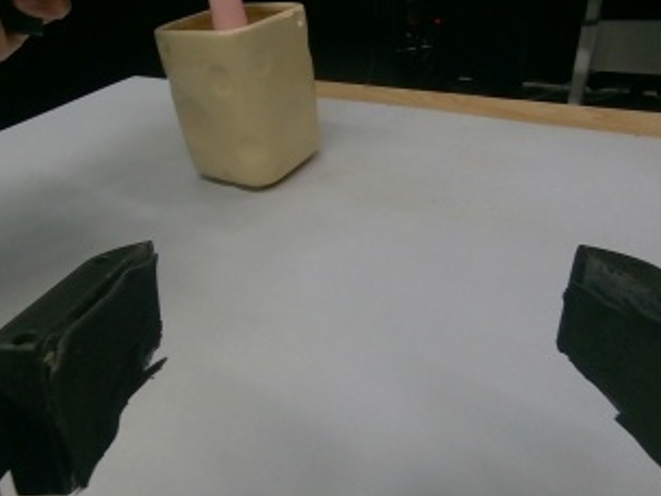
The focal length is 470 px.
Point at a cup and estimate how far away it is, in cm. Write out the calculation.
Position in the image: (239, 74)
Endpoints: (231, 31), (255, 185)
Size in the image = sqrt((255 - 231)^2 + (185 - 31)^2) = 156 px
Real size ≈ 10.2 cm
Depth = focal length * real size / size in the image = 470 * 10.2 / 156 = 30.7 cm
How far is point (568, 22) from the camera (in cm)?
147.6
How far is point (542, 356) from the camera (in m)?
0.197
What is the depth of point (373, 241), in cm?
27.8
